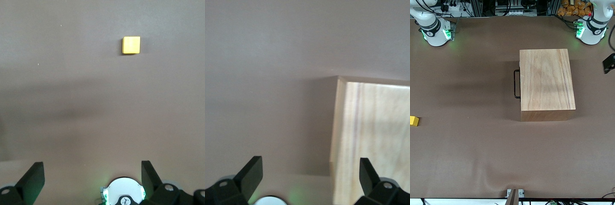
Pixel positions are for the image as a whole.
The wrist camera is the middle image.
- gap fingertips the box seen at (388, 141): 308 mm
